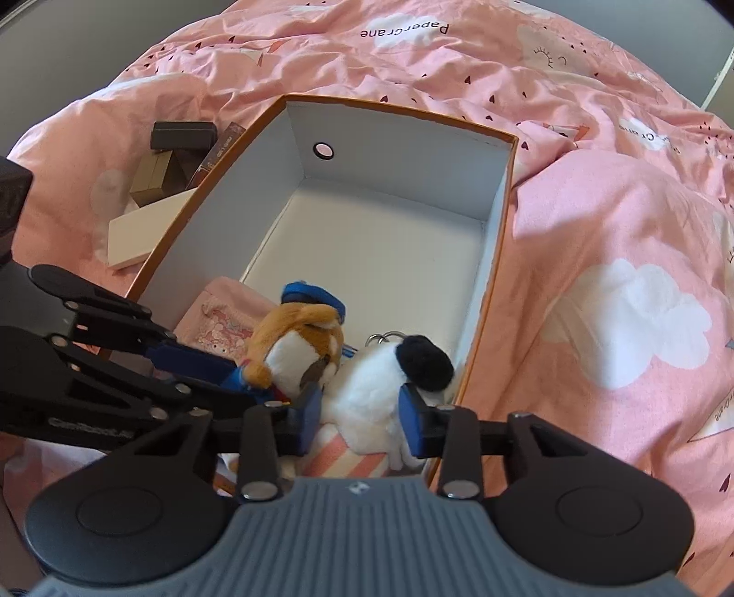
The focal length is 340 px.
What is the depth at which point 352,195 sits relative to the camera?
35.7cm

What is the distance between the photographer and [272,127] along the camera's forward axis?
10.92 inches

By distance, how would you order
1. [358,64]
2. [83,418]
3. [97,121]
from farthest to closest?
[358,64], [97,121], [83,418]

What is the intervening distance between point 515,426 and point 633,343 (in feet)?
0.579

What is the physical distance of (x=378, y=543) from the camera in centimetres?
4.3

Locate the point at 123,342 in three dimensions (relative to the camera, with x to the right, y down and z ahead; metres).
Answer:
(-0.133, 0.018, 0.160)

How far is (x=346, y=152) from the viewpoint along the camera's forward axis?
1.047 feet

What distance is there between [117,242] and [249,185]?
172mm

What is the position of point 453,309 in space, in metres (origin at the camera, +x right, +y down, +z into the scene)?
(0.082, 0.000, 0.295)

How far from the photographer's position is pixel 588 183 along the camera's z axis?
0.912ft

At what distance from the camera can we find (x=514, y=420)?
86 mm

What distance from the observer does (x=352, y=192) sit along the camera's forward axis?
1.176ft

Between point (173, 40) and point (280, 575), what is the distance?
2.745 ft

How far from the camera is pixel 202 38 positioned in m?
0.455

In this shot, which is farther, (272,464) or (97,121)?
(97,121)

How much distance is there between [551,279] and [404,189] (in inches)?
6.72

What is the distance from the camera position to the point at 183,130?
30.9cm

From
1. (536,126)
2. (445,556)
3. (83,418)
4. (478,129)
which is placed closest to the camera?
(445,556)

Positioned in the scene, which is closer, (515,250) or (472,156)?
(472,156)

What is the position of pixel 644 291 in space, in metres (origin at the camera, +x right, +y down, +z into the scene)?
(0.218, -0.014, 0.197)

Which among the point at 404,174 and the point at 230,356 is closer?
the point at 230,356

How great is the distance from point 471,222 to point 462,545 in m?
0.332

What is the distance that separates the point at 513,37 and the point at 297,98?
0.559m
